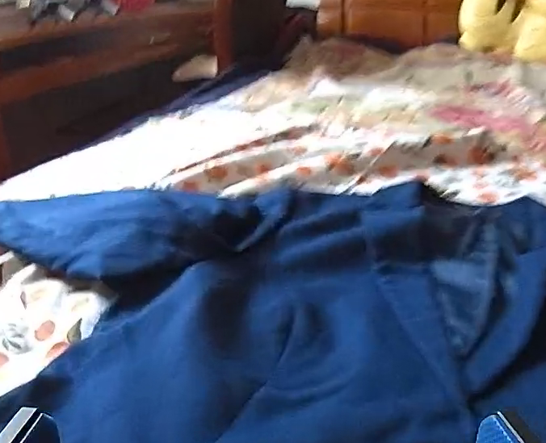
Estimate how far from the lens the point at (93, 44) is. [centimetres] 142.1
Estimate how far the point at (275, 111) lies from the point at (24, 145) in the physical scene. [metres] 0.763
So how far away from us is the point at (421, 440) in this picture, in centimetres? 22.6
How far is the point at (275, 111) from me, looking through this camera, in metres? 0.977
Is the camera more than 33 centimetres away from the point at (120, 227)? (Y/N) Y
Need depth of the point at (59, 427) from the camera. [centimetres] 24.3
